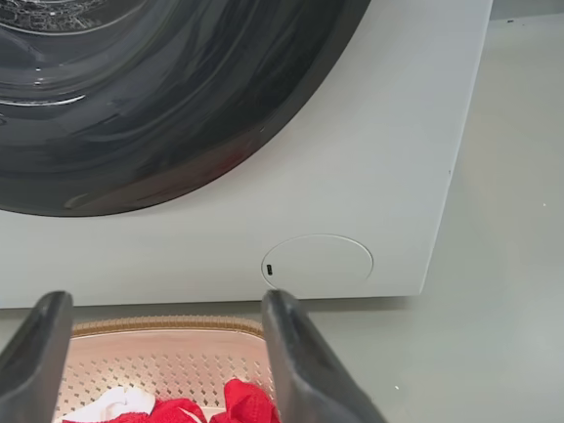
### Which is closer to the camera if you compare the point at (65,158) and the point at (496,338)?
point at (65,158)

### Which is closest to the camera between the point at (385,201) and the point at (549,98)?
point at (385,201)

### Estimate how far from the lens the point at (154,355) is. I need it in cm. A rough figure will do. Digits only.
43

